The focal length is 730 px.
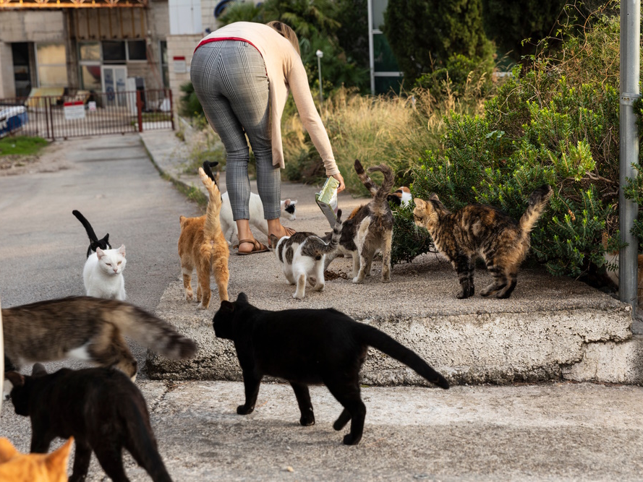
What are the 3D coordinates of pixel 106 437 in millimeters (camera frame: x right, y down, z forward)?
(-765, 701, 2592)

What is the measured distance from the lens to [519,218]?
469 cm

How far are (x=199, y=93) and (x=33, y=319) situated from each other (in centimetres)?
247

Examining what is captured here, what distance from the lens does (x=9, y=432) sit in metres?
3.45

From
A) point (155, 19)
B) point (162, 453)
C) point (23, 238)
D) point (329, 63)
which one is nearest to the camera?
point (162, 453)

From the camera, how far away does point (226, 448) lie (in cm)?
326

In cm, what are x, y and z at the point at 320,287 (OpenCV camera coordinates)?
(0, 30, 466)

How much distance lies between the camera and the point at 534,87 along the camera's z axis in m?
5.44

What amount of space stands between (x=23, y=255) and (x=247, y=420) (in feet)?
16.7

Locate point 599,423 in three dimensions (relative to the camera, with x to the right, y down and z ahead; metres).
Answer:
(1.37, 0.90, 3.60)

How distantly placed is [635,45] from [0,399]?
3733mm

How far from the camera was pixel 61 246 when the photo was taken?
820cm

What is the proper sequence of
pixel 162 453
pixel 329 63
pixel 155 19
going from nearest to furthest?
1. pixel 162 453
2. pixel 329 63
3. pixel 155 19

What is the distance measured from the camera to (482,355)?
4.14 metres

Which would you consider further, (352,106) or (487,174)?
(352,106)

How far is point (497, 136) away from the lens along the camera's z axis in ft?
17.1

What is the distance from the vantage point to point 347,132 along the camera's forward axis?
10846 mm

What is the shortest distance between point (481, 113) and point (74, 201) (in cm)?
716

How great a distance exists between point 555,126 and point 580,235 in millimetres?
830

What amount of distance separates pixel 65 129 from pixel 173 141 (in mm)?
8156

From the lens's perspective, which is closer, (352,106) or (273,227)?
(273,227)

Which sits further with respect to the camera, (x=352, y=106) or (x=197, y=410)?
(x=352, y=106)

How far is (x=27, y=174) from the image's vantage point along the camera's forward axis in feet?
54.3
